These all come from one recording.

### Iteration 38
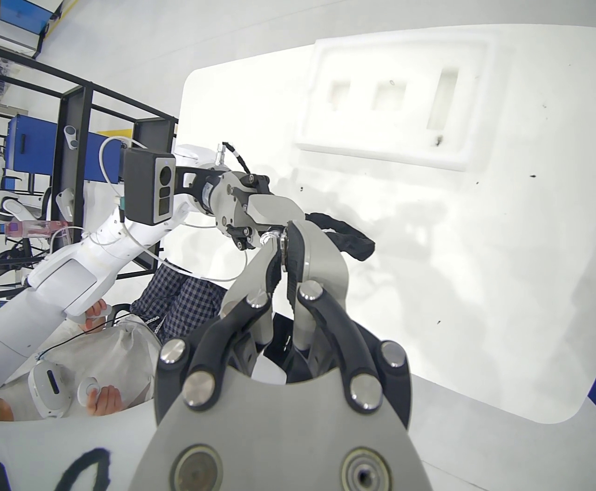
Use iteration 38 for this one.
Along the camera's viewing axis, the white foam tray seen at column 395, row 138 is 362 millimeters out.

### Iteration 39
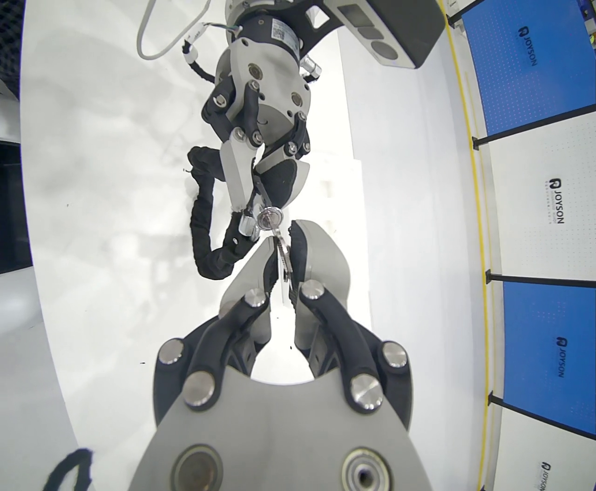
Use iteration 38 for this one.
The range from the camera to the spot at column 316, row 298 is 84 millimeters.
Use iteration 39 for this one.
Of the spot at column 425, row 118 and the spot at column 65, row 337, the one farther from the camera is the spot at column 425, row 118.
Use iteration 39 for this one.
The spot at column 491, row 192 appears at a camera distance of 2268 millimeters.
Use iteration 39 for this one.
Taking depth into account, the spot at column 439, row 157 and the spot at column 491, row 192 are 847 millimeters apart.
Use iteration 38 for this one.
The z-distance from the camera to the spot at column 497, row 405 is 321 millimeters.
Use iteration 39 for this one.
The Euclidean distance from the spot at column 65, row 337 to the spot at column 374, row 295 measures 1515 millimeters.
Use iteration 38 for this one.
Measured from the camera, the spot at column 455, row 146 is 320 millimeters away.
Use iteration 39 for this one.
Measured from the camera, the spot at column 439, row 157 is 2015 millimeters away.
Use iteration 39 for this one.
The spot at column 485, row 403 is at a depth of 2405 millimeters.
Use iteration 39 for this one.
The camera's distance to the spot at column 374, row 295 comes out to 1499 millimeters.
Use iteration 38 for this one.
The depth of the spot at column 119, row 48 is 2045 millimeters.
